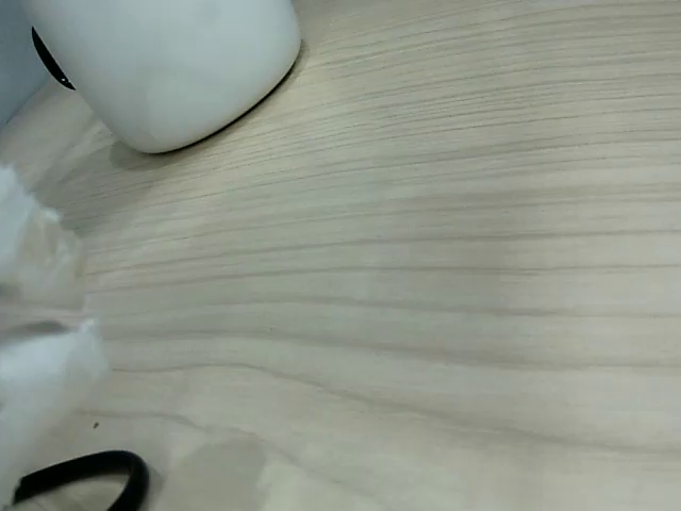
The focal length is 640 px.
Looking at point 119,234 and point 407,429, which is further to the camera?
point 119,234

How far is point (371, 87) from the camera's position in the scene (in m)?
0.10

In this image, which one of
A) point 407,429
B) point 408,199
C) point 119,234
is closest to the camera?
point 407,429

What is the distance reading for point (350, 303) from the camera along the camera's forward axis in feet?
0.22

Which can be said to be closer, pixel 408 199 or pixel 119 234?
pixel 408 199

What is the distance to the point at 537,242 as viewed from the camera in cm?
6.3

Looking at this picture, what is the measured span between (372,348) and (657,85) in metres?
0.05

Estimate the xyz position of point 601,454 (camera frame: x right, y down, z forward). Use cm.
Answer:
(1.8, 1.5, 4.5)

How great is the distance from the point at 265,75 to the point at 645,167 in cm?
7.2

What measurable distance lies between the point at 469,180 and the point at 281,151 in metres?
0.04

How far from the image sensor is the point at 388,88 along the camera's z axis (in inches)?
3.81

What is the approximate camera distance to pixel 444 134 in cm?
8.2

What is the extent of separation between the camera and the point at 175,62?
96 millimetres

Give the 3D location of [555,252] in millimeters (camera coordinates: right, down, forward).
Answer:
(18, -2, 61)

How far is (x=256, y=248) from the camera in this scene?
8.2 centimetres

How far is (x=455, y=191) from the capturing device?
0.07 meters

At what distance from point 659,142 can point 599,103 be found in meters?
0.01

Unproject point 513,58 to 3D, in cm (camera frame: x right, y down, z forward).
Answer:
(2.2, -3.2, 8.8)

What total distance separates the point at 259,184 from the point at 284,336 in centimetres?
3.2

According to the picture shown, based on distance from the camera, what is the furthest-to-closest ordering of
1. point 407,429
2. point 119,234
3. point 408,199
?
point 119,234, point 408,199, point 407,429

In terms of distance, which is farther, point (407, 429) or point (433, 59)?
point (433, 59)

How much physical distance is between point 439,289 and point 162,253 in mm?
48

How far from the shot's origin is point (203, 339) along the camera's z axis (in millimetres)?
74
